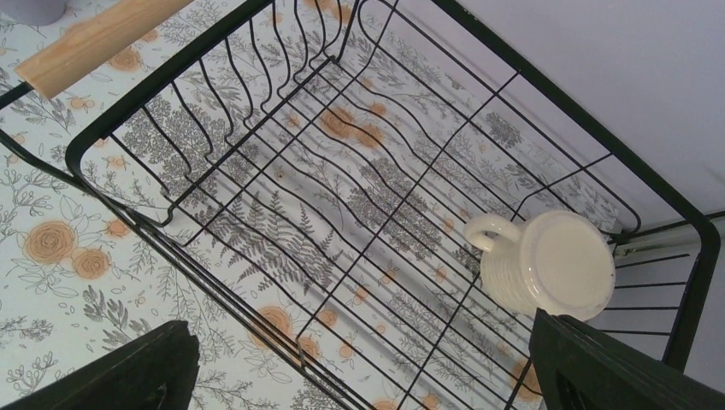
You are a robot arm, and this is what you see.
- From the camera's view, which way, left or right, would the cream mug need to slide to meet the gripper?
- Left
- If the image were mistakenly rotated a full 360 degrees, which side of centre would the cream mug land on, right or left?
- Right
